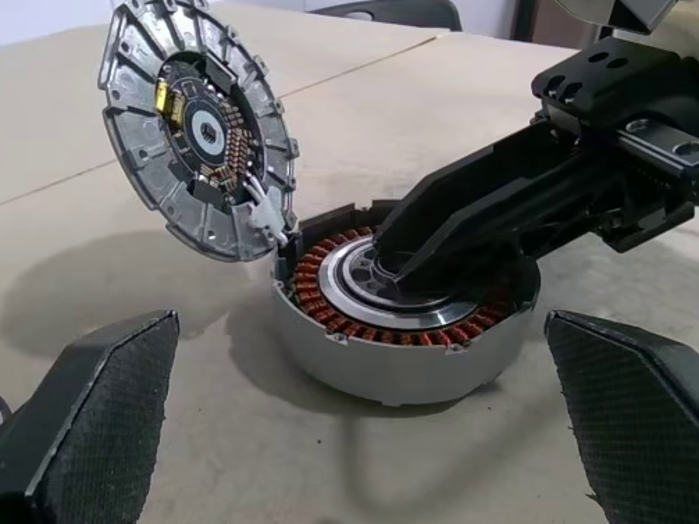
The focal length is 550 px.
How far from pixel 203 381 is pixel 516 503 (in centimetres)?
10.6

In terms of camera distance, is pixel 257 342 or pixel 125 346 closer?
pixel 125 346

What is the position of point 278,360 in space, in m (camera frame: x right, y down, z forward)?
(-0.025, 0.035, 0.193)

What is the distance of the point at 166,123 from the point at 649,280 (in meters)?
0.21

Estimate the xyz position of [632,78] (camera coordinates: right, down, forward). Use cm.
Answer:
(7.8, -5.1, 15.6)

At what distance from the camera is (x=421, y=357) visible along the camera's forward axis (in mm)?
157

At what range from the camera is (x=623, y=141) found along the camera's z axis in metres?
0.15

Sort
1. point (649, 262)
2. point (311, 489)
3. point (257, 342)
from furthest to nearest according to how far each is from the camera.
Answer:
point (649, 262) > point (257, 342) > point (311, 489)

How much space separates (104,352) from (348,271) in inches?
4.91

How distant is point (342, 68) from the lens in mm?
511

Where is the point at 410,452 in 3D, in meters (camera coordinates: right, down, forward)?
(0.019, 0.058, 0.165)

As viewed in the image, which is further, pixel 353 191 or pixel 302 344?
pixel 353 191

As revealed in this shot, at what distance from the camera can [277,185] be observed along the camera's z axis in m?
0.21

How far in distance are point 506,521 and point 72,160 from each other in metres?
0.32

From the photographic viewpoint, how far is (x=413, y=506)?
15.0 centimetres

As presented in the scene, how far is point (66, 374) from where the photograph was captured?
0.226ft

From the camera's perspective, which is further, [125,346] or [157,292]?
[157,292]

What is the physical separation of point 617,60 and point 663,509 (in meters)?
0.14

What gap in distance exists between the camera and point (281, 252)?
0.654 ft

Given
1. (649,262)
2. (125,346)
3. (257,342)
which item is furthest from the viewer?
(649,262)

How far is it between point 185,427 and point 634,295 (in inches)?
7.45

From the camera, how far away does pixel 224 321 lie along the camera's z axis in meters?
0.21

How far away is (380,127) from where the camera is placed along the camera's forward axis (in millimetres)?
387
